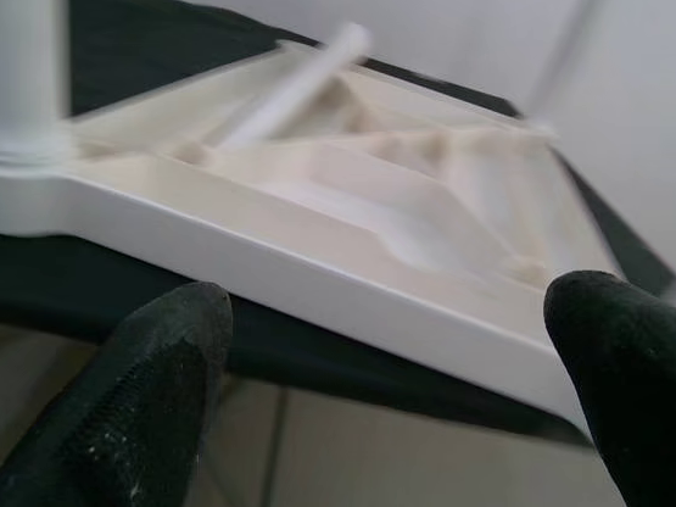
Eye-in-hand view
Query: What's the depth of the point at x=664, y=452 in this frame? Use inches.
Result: Around 2.6 in
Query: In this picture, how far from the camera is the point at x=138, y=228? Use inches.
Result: Around 9.6 in
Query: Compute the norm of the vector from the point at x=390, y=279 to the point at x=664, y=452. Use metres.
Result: Around 0.177 m
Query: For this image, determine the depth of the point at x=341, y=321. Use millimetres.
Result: Around 246 mm
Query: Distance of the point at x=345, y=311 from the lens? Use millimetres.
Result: Around 243 mm
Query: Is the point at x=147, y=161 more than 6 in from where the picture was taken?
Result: Yes
